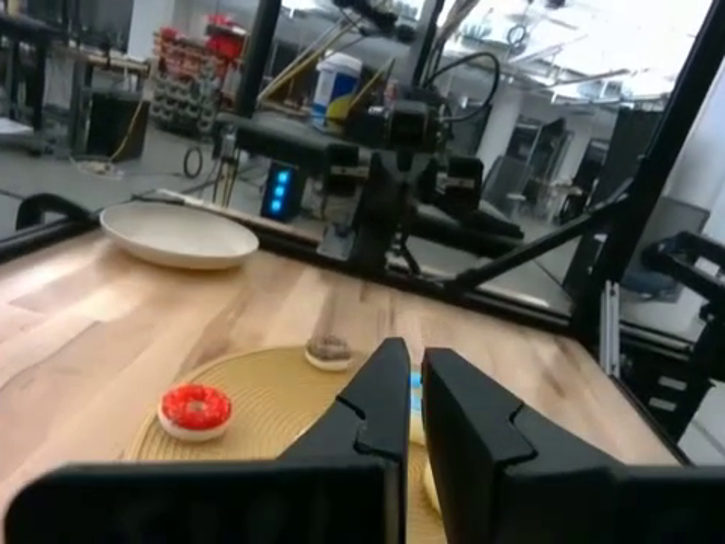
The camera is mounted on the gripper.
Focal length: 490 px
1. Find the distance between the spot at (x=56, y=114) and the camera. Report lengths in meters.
Approximately 3.695m.
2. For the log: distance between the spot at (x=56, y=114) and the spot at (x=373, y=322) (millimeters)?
Approximately 4057mm.
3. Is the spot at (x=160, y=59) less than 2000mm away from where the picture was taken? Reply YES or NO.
NO.
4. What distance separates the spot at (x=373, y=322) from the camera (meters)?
Approximately 0.589m.
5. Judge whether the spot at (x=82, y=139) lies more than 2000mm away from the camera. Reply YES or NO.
YES.
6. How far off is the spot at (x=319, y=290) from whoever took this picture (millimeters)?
Approximately 635mm.
